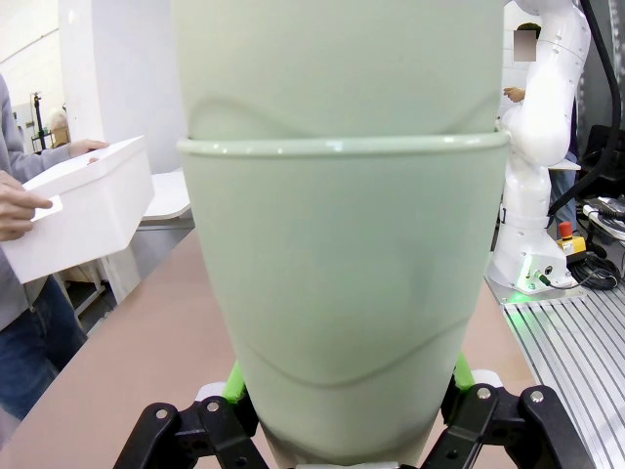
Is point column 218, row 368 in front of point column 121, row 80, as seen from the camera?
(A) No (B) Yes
B
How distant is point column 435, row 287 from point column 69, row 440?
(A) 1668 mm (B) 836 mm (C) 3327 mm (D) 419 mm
D
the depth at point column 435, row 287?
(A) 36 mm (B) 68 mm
B
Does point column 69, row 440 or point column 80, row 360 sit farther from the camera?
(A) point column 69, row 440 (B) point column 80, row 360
B
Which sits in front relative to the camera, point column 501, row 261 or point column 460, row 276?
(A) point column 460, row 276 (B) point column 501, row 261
A
